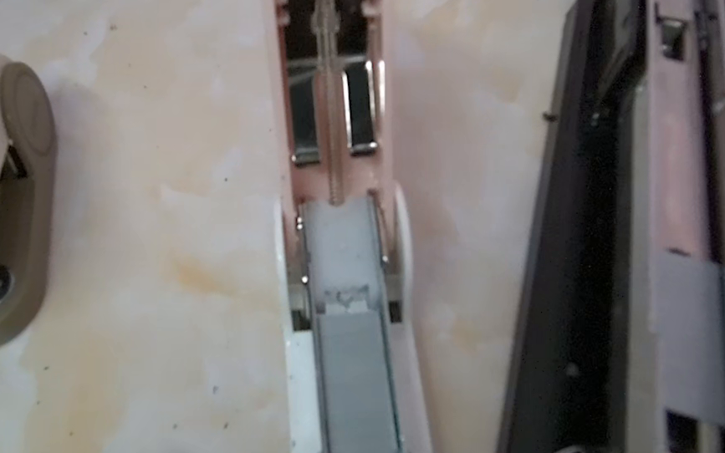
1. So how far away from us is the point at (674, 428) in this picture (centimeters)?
9.3 centimeters
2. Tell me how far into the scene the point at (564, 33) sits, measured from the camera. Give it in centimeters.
16.9 centimeters
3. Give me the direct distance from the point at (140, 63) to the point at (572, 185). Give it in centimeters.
12.3 centimeters
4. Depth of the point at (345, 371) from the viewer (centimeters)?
10.7 centimeters
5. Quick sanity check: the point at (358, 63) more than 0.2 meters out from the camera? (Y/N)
N
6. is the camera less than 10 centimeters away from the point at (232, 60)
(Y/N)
N
